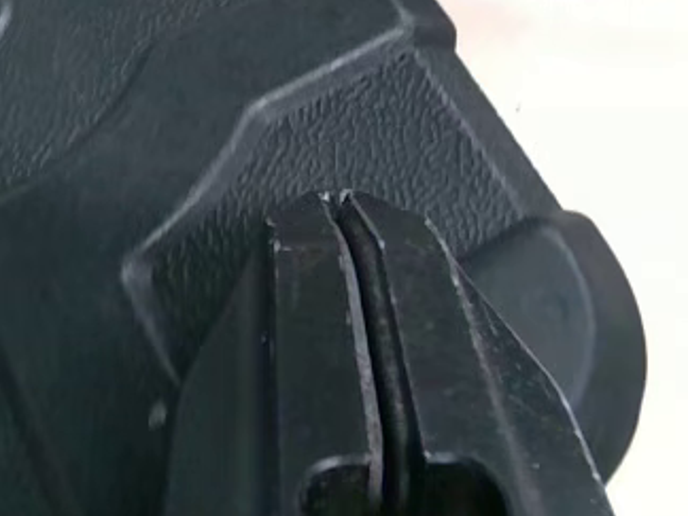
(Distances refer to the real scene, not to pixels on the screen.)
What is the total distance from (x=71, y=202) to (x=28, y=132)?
0.012m

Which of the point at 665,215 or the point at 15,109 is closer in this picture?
the point at 15,109

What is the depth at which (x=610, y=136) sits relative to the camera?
0.162m

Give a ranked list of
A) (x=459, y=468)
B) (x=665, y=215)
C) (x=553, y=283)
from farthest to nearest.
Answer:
(x=665, y=215) > (x=553, y=283) > (x=459, y=468)

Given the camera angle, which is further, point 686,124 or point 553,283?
point 686,124

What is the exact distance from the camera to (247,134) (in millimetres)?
105

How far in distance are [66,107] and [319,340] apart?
0.182ft

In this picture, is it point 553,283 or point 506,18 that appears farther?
point 506,18

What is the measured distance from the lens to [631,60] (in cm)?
17.0

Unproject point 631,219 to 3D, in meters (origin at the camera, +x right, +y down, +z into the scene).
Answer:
(0.052, -0.007, 0.157)

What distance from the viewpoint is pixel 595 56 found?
0.169 metres

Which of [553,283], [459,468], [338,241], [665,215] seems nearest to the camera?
[459,468]

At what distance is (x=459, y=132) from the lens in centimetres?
11.1

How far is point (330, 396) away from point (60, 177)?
5.3 centimetres

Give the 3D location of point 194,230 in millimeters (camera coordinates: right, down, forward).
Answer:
(-18, -3, 100)

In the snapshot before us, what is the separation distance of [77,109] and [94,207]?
0.57 inches

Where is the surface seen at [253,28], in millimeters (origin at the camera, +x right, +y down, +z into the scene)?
(-12, -31, 111)

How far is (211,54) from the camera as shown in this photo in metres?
0.109

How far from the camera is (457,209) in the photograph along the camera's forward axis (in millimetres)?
108

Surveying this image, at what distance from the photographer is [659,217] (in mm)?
158

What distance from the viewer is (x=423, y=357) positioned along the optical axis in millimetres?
68

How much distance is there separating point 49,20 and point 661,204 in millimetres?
112
